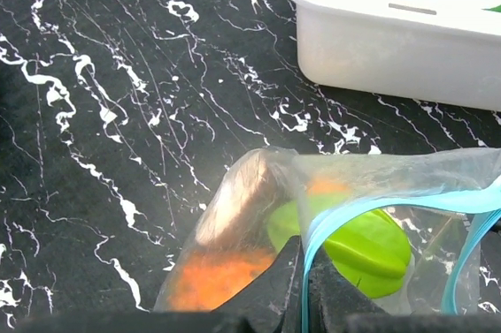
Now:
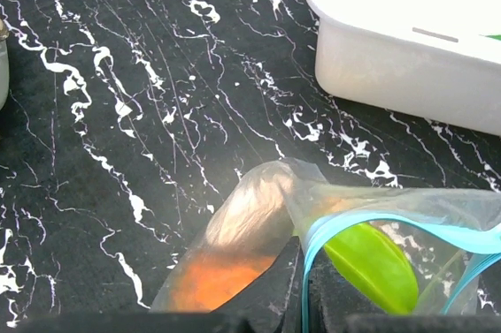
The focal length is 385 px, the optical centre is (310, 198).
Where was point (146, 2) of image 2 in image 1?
[123, 7]
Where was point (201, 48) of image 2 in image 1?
[182, 48]
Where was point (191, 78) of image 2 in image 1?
[174, 78]
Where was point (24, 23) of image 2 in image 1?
[3, 38]
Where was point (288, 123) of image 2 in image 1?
[274, 115]
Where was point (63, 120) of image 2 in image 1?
[48, 131]
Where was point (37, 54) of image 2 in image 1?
[18, 67]
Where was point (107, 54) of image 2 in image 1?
[88, 62]
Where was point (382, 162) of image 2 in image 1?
[374, 147]
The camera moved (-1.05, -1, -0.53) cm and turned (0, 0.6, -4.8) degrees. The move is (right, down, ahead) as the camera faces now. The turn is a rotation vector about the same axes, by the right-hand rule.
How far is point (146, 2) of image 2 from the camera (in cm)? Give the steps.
Same point in image 1: (123, 7)
Lens distortion: small
With the camera's turn undone = (123, 7) rotated by (0, -0.6, 4.8) degrees = (135, -9)
Shift in x = 135 − 146 = -11 px
Pixels from centre = 135 − 310 = -175 px
Depth = (focal length × move right − pixels from centre × move ahead) ÷ shift = (385 × (-1.05) − (-175) × (-0.53)) ÷ (-11) = (-404.25 − 92.75) ÷ (-11) = -497 ÷ (-11) = 45.2 cm
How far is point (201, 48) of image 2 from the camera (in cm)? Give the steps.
Same point in image 1: (182, 48)
Lens distortion: small
With the camera's turn undone = (182, 48) rotated by (0, -0.6, 4.8) degrees = (191, 37)
Shift in y = 37 − 48 = -11 px
Pixels from centre = 37 − 198 = -161 px
Depth = (focal length × move down − pixels from centre × move ahead) ÷ shift = (385 × (-1) − (-161) × (-0.53)) ÷ (-11) = (-385 − 85.33) ÷ (-11) = -470.33 ÷ (-11) = 42.8 cm
